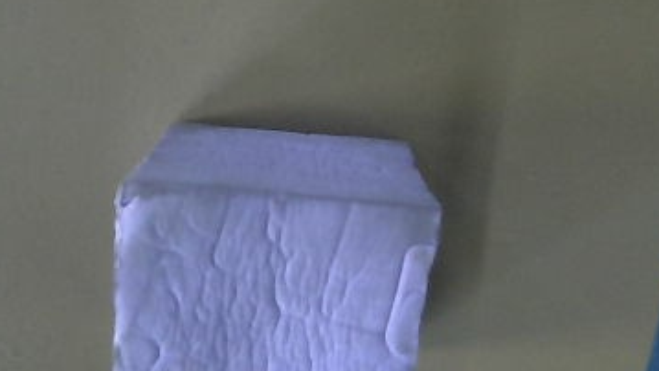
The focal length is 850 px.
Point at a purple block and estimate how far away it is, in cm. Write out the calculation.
Pixel: (276, 329)
Opposite edges: (115, 294), (421, 314)
Apparent span = sqrt((421 - 115)**2 + (314 - 294)**2) = 307 px
Physical span ~ 5.6 cm
Depth = focal length * physical span / apparent span = 850 * 5.6 / 307 = 15.5 cm
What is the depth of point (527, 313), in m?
0.220
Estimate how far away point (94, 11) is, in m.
0.201
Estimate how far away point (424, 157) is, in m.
0.209
